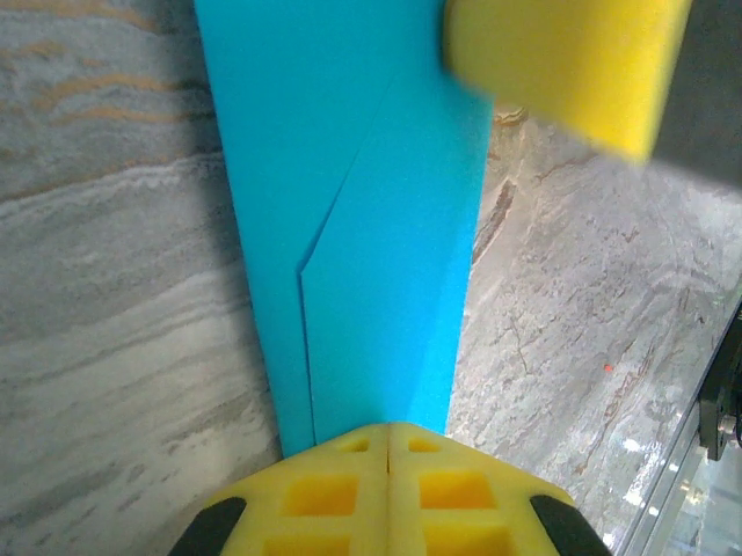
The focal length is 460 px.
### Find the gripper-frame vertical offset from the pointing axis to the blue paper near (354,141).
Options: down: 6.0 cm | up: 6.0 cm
up: 6.0 cm

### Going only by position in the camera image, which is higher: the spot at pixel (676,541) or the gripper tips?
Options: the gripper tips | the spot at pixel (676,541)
the gripper tips

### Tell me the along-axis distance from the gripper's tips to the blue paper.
0.7 cm

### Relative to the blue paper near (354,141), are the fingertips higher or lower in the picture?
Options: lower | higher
lower

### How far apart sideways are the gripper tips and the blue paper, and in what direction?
left: 0.5 cm

